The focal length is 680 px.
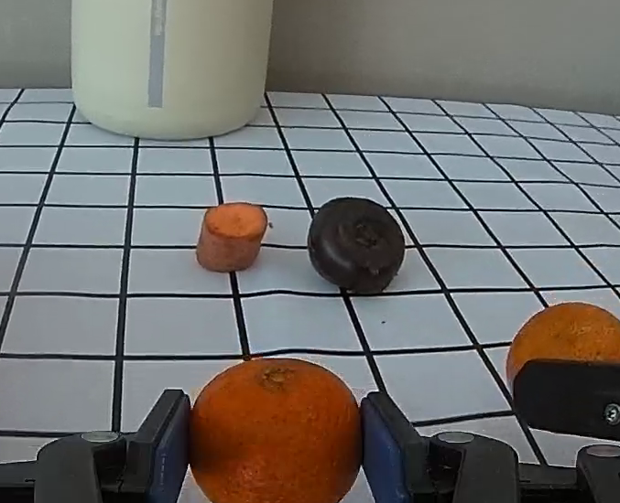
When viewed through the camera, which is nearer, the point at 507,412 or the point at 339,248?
the point at 507,412

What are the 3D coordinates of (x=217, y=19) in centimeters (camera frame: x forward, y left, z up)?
(38.6, 5.4, 13.7)

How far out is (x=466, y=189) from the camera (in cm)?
40.4

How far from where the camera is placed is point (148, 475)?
10.1cm

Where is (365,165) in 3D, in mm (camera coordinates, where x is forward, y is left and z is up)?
(418, -34, 53)

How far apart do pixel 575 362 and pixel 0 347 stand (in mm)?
194

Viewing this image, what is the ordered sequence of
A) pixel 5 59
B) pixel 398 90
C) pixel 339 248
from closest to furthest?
pixel 339 248
pixel 5 59
pixel 398 90

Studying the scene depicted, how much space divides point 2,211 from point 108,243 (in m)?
0.064

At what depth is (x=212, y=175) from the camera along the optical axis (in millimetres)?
381

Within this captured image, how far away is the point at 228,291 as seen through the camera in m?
0.284

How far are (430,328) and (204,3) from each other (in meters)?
0.230

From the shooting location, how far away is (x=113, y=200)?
343mm

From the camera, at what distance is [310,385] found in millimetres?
136

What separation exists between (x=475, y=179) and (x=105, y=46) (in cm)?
24.0

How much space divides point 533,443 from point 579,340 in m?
0.062

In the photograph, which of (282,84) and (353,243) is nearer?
(353,243)

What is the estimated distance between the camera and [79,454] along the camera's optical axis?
9.3 cm

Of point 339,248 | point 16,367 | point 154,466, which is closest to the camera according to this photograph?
point 154,466

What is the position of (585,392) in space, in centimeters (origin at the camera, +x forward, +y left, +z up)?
(15.3, -6.6, -3.4)

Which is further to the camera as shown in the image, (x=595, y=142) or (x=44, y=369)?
(x=595, y=142)

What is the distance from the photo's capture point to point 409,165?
42.5 centimetres

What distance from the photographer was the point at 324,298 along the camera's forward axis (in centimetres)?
28.9

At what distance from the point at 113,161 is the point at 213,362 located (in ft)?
0.601
